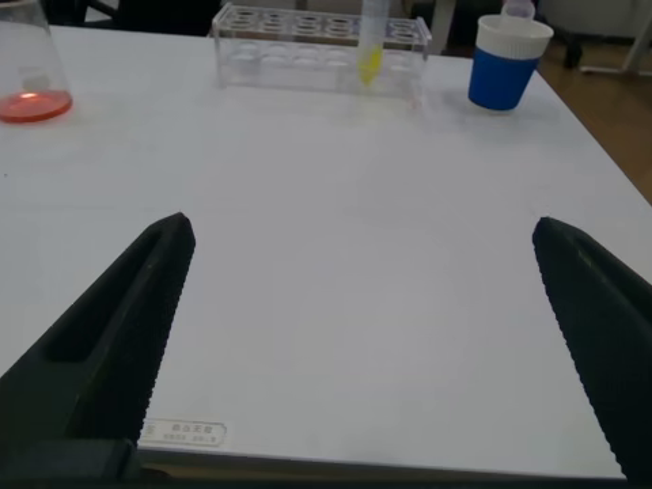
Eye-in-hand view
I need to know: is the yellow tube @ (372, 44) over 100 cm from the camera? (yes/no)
no
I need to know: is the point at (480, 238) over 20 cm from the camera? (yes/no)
yes
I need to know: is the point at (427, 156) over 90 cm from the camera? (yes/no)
no
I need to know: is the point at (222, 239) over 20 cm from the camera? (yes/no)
yes
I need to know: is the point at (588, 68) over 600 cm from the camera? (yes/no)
no
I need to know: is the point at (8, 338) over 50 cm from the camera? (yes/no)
no
